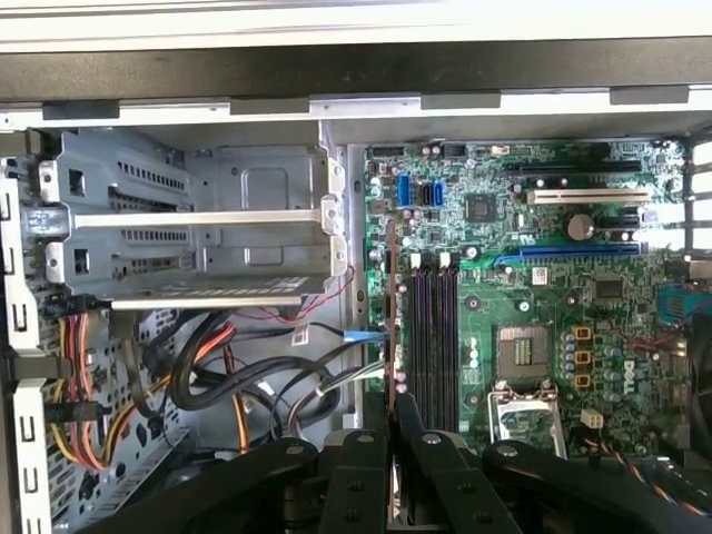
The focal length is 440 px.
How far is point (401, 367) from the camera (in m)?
0.331
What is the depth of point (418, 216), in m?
0.325
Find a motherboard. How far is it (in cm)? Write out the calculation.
Location: (530, 250)
Opposite edges: (368, 298), (655, 298)
Span in pixels = 655 - 368 = 287 px
Actual span: about 22.1 cm
Depth = focal length * actual span / span in pixels = 440 * 22.1 / 287 = 33.9 cm
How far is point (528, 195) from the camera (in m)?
0.322
